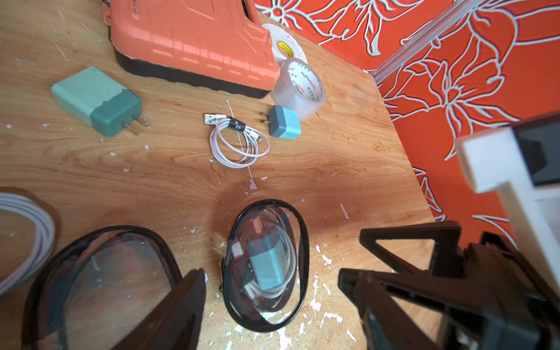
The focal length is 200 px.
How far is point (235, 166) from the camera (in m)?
0.236
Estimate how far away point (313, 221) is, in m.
0.282
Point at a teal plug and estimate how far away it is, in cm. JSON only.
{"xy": [88, 94], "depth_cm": 16.3}
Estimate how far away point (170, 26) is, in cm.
19.7
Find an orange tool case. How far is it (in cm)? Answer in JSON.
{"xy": [199, 43], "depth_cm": 21.1}
